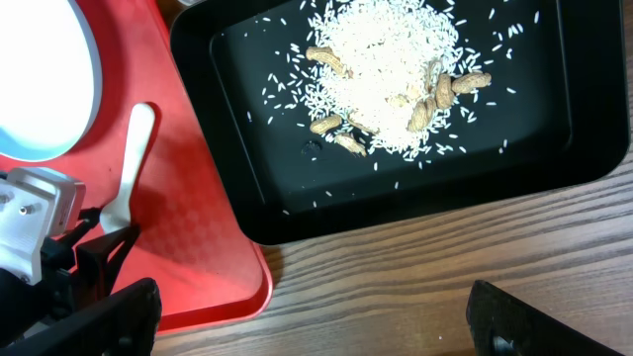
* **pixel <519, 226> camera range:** 256 millimetres.
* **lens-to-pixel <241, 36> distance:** 254 millimetres.
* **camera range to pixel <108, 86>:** 290 millimetres.
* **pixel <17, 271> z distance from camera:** 223 millimetres.
